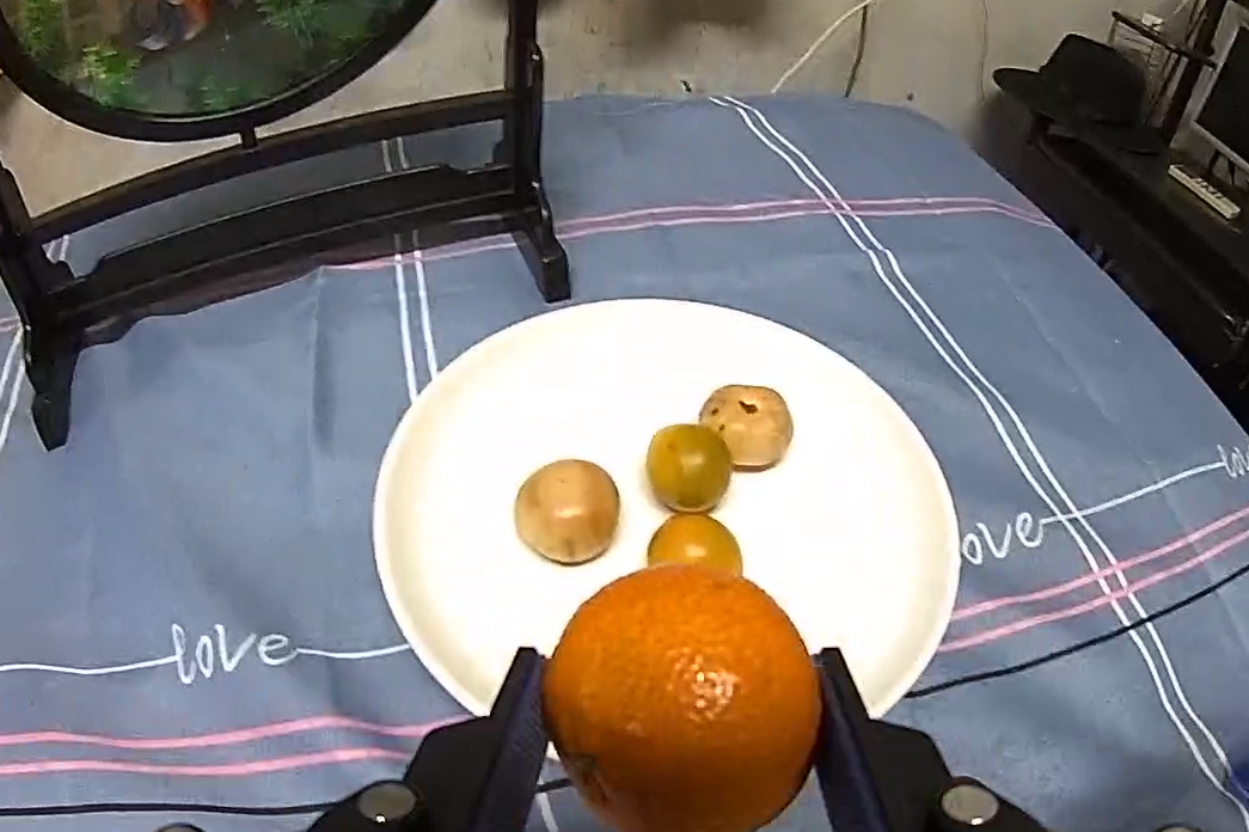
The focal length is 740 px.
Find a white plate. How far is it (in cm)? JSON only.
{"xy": [851, 534], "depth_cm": 33.8}
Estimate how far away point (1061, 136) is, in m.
1.084
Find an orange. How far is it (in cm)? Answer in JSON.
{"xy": [678, 680], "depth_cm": 9.5}
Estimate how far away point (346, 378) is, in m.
0.375
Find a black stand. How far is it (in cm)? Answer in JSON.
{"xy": [253, 249], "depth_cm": 39.0}
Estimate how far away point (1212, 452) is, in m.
0.402
